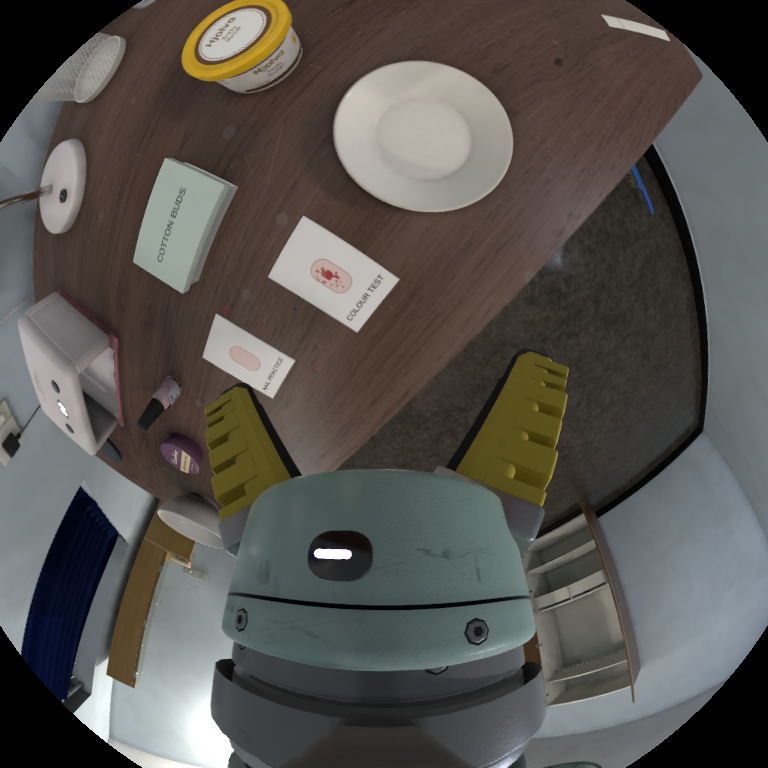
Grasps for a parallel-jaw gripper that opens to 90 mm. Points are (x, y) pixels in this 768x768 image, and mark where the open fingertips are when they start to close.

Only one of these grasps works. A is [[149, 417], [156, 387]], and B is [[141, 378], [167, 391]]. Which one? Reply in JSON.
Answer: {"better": "A", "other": "misses"}

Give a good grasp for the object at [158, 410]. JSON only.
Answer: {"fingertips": [[140, 399], [174, 412]]}

